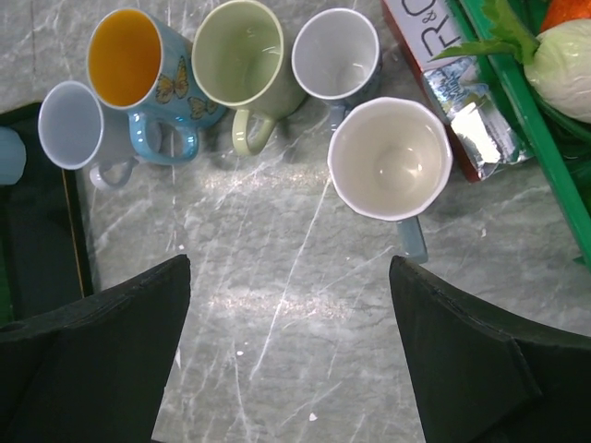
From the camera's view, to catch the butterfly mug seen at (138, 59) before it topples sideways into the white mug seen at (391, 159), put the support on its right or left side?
right
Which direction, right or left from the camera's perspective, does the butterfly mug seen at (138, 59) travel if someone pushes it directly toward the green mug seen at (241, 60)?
right
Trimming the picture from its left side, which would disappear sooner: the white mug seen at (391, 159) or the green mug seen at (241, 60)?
the green mug
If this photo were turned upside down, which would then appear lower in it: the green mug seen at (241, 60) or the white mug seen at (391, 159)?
the green mug
